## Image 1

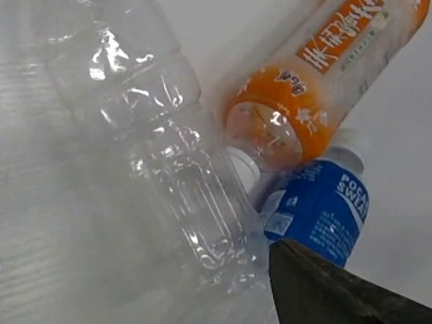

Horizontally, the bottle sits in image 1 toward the right.
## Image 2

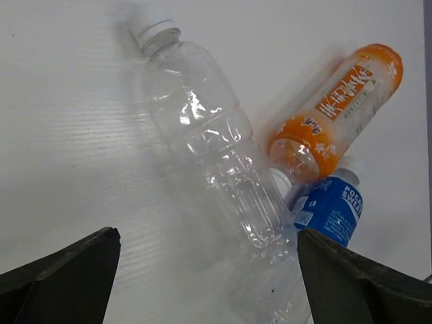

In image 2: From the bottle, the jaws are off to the left as seen in the photo.
